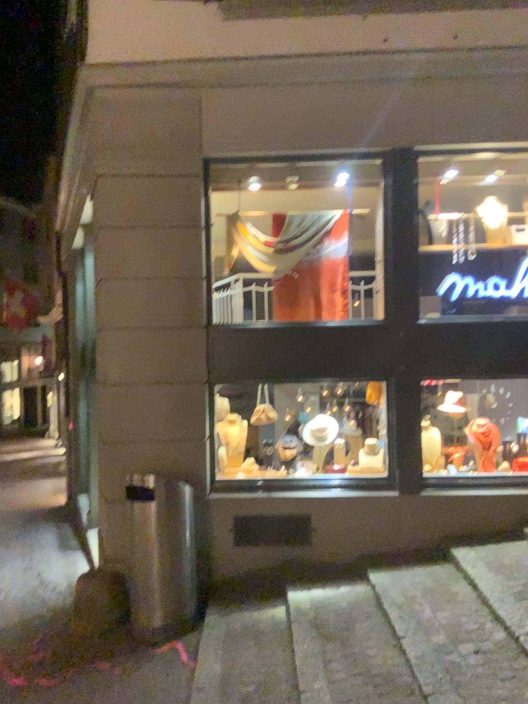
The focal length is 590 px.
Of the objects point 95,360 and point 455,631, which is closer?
point 455,631

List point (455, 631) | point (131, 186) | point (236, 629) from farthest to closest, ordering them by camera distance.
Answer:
point (131, 186) → point (236, 629) → point (455, 631)

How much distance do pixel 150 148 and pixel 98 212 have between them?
2.21 ft

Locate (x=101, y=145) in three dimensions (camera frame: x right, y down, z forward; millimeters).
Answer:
(-1326, -1684, 4759)

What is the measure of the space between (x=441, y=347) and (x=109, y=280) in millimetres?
2813

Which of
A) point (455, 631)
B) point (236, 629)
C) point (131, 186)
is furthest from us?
point (131, 186)

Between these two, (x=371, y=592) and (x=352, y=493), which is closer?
(x=371, y=592)

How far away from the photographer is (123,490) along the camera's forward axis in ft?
14.8

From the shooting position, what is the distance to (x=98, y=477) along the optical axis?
4.82 metres

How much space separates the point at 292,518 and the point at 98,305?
2358 millimetres

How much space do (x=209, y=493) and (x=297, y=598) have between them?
1085mm

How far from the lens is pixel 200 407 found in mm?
4849

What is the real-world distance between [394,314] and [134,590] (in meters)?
2.98

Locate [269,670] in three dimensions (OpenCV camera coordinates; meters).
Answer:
(0.03, 1.88, 3.49)

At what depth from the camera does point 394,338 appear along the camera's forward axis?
4914 mm

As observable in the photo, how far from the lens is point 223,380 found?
4976mm

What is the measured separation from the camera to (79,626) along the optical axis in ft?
14.5

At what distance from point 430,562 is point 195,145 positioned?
3.90m

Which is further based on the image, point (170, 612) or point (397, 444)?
point (397, 444)

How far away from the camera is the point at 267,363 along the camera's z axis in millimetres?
4943

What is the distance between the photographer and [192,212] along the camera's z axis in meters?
4.82

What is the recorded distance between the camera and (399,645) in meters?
3.47

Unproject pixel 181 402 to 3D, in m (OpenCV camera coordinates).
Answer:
(-0.68, 0.42, 4.84)
